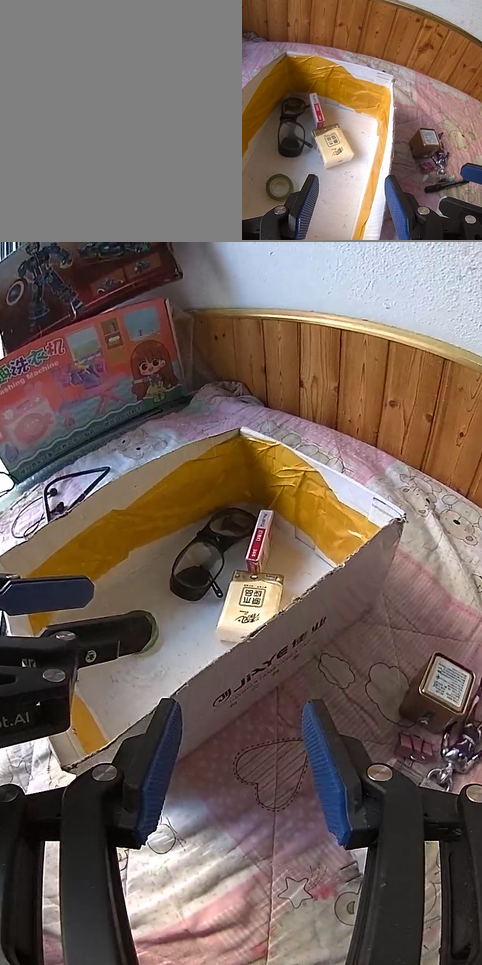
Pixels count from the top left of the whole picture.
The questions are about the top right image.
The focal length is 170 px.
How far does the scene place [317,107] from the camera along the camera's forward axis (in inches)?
12.14

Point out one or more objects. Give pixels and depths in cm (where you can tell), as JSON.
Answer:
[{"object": "box", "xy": [381, 129]}, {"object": "red pack", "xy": [318, 110], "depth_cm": 30.6}]

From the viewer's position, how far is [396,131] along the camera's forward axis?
0.37 meters

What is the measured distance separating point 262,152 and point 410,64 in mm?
541

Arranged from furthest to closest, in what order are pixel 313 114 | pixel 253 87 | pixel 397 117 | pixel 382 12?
pixel 382 12 > pixel 397 117 > pixel 313 114 > pixel 253 87

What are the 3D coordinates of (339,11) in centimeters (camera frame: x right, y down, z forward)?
(-6.6, -35.6, 45.1)

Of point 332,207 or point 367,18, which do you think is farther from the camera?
point 367,18

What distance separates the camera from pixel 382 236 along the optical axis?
22.0 cm

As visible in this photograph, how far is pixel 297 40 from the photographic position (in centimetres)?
53.8

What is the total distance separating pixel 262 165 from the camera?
24.8 centimetres

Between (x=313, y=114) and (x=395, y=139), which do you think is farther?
(x=395, y=139)

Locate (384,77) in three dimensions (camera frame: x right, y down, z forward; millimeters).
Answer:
(41, -77, 297)

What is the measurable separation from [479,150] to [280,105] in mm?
553

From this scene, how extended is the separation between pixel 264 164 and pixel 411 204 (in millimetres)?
267

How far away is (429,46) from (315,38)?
40.0 centimetres

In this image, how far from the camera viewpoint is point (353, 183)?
27.3cm

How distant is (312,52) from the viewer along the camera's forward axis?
1.634 feet

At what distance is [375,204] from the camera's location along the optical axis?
0.17 metres
